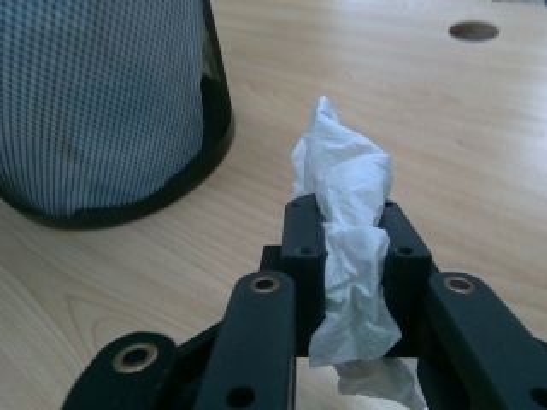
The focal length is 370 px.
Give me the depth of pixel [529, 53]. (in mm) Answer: About 321 mm.
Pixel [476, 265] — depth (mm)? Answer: About 192 mm.
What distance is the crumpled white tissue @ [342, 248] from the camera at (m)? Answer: About 0.083 m.
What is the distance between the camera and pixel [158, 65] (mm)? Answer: About 215 mm.
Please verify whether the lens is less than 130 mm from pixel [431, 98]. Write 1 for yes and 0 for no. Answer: 0
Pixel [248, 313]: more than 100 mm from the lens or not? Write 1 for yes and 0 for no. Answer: 0
